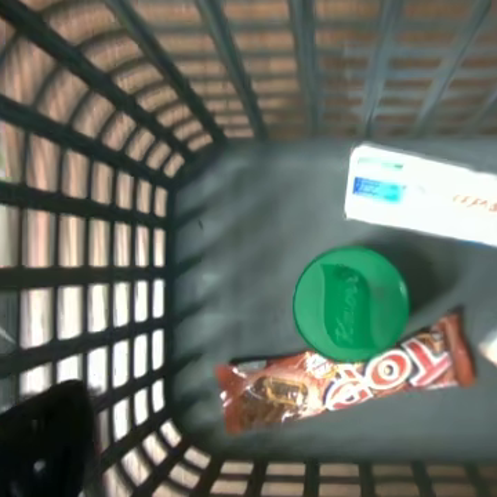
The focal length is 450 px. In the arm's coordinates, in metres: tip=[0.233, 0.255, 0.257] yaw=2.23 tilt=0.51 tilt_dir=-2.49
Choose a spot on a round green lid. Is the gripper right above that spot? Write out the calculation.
Round green lid: at (349, 296)
Where the gripper would land: (313, 325)
Error right in the image ≈ 0.019 m
Error up in the image ≈ 0.017 m
Image right, in the arm's axes = (cos(yaw), sin(yaw)) = (cos(2.23), sin(2.23)) = (-0.612, 0.790)
Image up, in the arm's axes = (-sin(yaw), cos(yaw)) = (-0.790, -0.612)
Move = error right × image right + error up × image up = 0.019 × (-0.612, 0.790) + 0.017 × (-0.790, -0.612) = (-0.025, 0.005) m
Goal = tip + move = (0.233, 0.255) + (-0.025, 0.005) = (0.208, 0.260) m
Length of the move = √((-0.025)² + 0.005²) = 0.025 m
Lined up (within 0.02 m)? 0.025 ≥ 0.02, so no
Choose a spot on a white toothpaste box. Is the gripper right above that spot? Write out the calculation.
White toothpaste box: at (412, 192)
Where the gripper would land: (313, 325)
Error right in the image ≈ 0.069 m
Error up in the image ≈ 0.088 m
Image right, in the arm's axes = (cos(yaw), sin(yaw)) = (cos(2.23), sin(2.23)) = (-0.612, 0.790)
Image up, in the arm's axes = (-sin(yaw), cos(yaw)) = (-0.790, -0.612)
Move = error right × image right + error up × image up = 0.069 × (-0.612, 0.790) + 0.088 × (-0.790, -0.612) = (-0.112, 0.001) m
Goal = tip + move = (0.233, 0.255) + (-0.112, 0.001) = (0.121, 0.256) m
Length of the move = √((-0.112)² + 0.001²) = 0.112 m
Lined up (within 0.02 m)? 0.112 ≥ 0.02, so no
